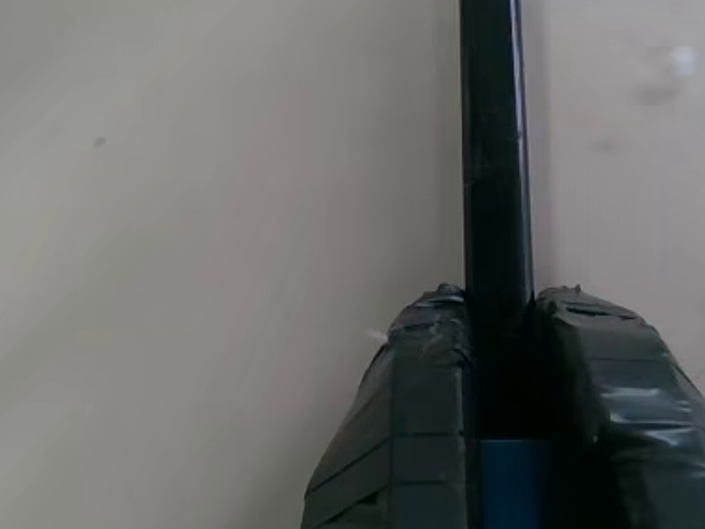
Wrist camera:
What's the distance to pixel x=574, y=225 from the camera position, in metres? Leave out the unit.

0.102

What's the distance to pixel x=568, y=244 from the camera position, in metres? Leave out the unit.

0.101

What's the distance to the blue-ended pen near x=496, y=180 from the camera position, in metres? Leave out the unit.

0.099

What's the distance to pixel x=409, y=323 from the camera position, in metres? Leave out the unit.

0.084

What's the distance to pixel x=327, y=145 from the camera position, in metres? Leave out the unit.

0.113

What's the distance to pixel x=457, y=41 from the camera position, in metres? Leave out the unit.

0.115

